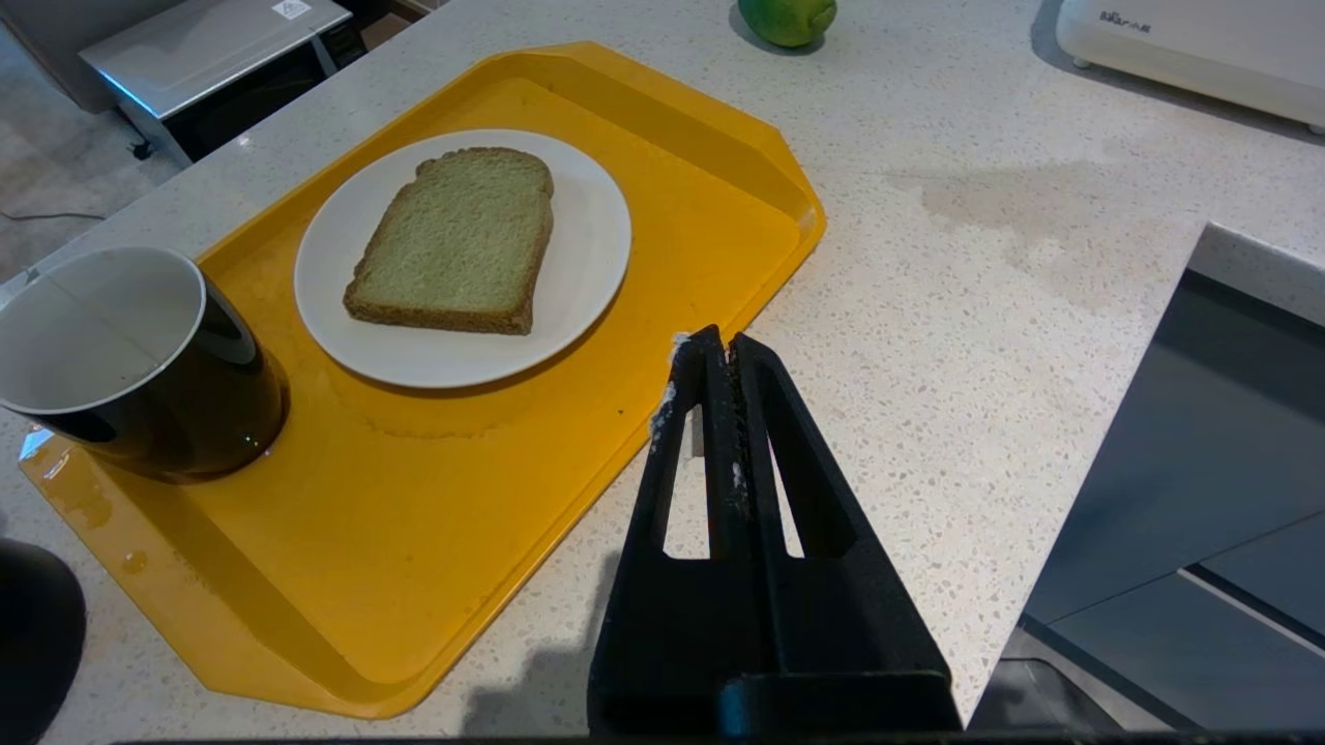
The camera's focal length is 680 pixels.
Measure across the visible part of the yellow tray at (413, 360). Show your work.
Real size ≈ 43.4 cm
Edges: (168, 641), (665, 75)
Apparent size = √((665 − 168)² + (641 − 75)²) = 753 px
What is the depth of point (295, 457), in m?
0.358
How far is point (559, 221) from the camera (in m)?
0.432
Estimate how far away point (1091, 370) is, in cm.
38.2
